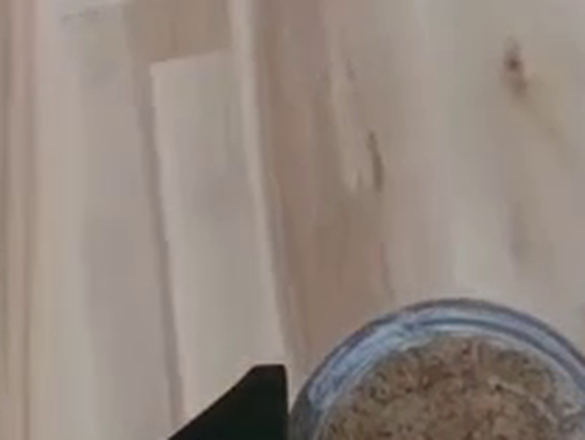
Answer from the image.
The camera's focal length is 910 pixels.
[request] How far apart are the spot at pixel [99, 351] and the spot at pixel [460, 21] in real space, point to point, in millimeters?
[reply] about 227 mm
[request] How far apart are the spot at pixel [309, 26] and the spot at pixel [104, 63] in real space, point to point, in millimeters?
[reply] about 104 mm
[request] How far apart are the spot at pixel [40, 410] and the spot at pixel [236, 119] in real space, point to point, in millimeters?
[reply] about 165 mm
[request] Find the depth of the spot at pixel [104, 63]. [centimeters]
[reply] about 46.0 cm
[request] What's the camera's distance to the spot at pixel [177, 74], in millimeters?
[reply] about 449 mm
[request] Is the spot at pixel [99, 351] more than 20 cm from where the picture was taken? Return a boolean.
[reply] true
